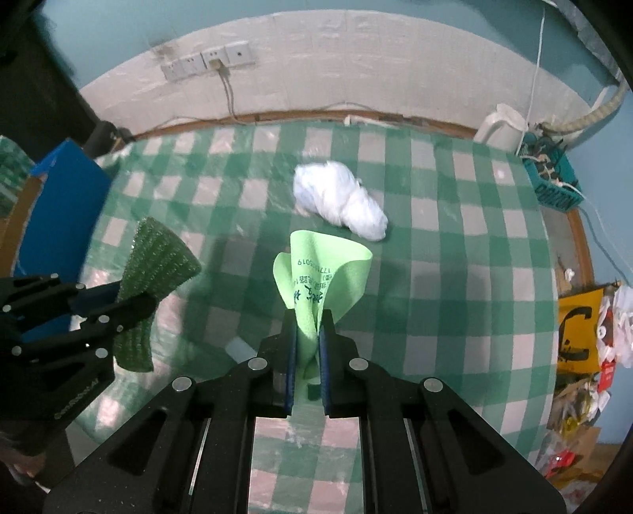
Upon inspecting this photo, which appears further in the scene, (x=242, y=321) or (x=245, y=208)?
(x=245, y=208)

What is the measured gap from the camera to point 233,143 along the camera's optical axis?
10.38 inches

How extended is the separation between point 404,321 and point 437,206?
12.6cm

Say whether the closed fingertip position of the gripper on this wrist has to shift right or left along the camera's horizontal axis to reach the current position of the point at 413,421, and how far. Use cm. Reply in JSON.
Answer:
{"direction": "right", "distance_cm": 3.3}

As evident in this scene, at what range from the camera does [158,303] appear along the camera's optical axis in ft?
0.50

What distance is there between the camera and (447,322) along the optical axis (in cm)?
19.2

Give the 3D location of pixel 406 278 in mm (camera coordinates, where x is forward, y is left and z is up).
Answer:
(212, -93, -21)

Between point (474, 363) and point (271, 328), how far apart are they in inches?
7.67

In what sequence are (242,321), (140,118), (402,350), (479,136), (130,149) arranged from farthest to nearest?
(140,118), (479,136), (130,149), (242,321), (402,350)

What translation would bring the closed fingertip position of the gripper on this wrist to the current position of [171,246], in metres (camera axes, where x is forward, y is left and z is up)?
(0.013, 0.089, 0.043)

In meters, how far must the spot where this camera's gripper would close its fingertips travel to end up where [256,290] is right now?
0.10

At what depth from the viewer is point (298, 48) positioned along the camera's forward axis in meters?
0.53

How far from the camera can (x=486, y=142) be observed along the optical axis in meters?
0.52

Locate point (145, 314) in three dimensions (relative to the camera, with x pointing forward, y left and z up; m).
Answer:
(0.140, 0.112, -0.041)

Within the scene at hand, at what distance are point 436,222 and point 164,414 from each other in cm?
25.9

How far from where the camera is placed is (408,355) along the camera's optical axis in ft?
0.62

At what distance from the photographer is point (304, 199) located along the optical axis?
0.710 feet

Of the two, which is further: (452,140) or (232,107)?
(232,107)

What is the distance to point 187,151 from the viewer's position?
271 mm

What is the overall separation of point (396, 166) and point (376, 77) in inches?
23.53

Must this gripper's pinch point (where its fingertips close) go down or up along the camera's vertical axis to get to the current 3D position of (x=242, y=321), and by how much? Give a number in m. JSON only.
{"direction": "down", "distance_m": 0.023}

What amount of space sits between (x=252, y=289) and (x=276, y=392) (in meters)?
0.16

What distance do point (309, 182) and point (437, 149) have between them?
16.5 centimetres

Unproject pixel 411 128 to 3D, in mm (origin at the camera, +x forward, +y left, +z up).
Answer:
(728, -375, 456)

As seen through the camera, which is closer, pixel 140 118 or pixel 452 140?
pixel 452 140

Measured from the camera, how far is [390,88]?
623 millimetres

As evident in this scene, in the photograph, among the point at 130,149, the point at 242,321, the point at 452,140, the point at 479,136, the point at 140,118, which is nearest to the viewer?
the point at 242,321
